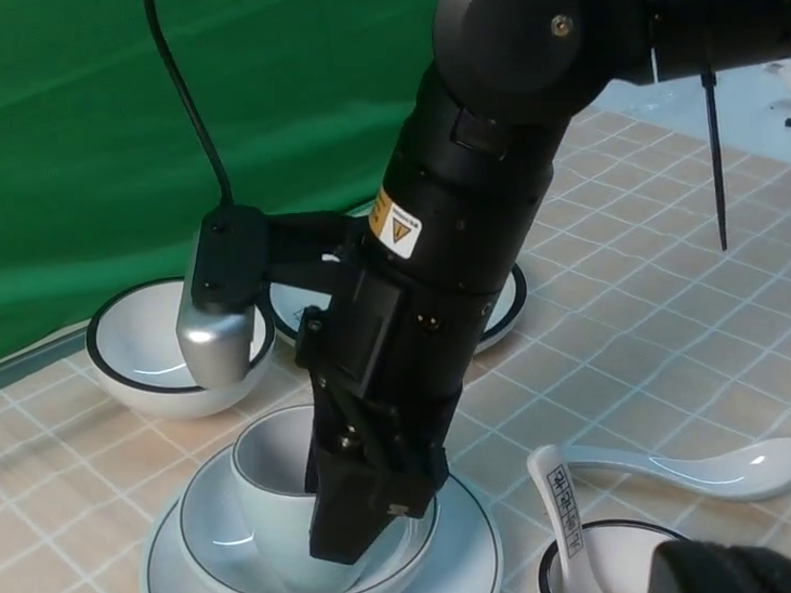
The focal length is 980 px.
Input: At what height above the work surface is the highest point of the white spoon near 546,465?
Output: It reaches 11.8cm.
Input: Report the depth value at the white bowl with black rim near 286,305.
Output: Roughly 70.1cm.
